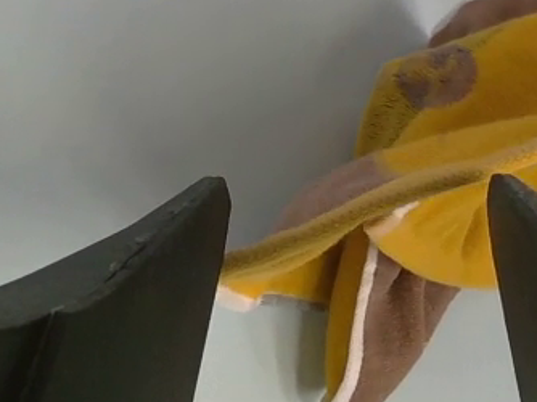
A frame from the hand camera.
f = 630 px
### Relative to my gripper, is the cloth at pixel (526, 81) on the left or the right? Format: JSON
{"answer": "right"}

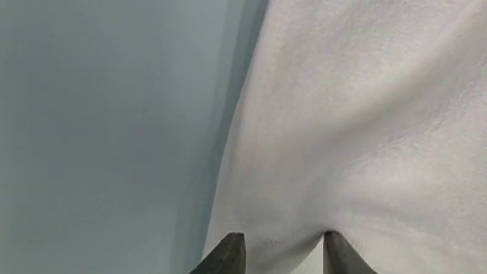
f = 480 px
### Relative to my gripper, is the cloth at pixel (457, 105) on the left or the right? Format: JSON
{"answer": "right"}

